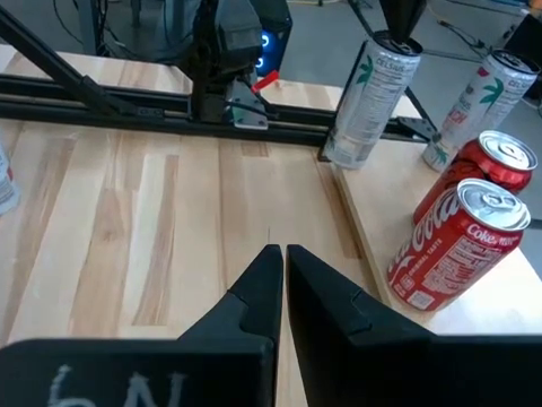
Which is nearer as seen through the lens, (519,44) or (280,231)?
(280,231)

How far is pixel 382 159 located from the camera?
19.94 inches

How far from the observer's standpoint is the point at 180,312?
34.5 centimetres

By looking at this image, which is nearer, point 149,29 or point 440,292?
point 440,292

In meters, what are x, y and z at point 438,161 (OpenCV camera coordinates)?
(0.225, -0.057, 0.501)

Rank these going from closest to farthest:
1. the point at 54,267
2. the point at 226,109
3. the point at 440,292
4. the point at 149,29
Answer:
the point at 440,292 → the point at 54,267 → the point at 226,109 → the point at 149,29

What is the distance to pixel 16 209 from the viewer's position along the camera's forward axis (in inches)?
14.80

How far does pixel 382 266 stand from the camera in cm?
38.2

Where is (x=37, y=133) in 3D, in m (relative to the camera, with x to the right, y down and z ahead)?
(-0.301, -0.089, 0.456)

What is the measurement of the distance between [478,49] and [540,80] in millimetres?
777

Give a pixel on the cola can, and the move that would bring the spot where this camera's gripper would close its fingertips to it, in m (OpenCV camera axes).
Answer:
[461,244], offset (0.138, 0.014, 0.172)

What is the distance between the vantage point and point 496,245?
273mm

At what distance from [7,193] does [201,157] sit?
228mm

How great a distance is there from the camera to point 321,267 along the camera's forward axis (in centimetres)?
8.9

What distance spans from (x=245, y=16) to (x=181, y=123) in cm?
16.5

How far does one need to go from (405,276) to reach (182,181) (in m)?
0.28

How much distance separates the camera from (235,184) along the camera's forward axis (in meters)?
0.48

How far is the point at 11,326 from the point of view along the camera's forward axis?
0.30m
